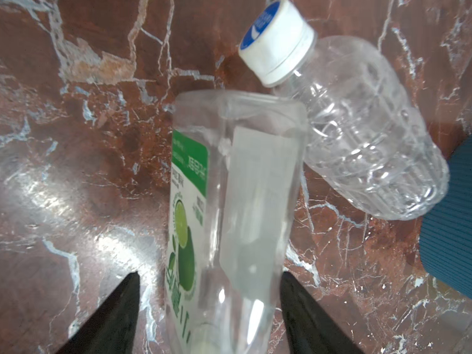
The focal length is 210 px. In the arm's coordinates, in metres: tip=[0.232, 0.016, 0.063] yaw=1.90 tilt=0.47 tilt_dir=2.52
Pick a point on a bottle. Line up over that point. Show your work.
Bottle: pixel (372, 151)
Spot straight below the gripper: (179, 228)
Gap right in the image ≈ 0.090 m
Gap up in the image ≈ 0.052 m
Image right, in the arm's axes = (cos(yaw), sin(yaw)) = (cos(1.90), sin(1.90)) = (-0.323, 0.946)
Image up, in the arm's axes = (-sin(yaw), cos(yaw)) = (-0.946, -0.323)
Move = gap right * image right + gap up * image up = 0.090 * (-0.323, 0.946) + 0.052 * (-0.946, -0.323) = (-0.078, 0.068) m
Goal = tip + move = (0.232, 0.016) + (-0.078, 0.068) = (0.154, 0.084) m
Distance to move = sqrt((-0.078)^2 + 0.068^2) = 0.103 m
Lined up already (within 0.02 m)? 0.103 >= 0.02, so no
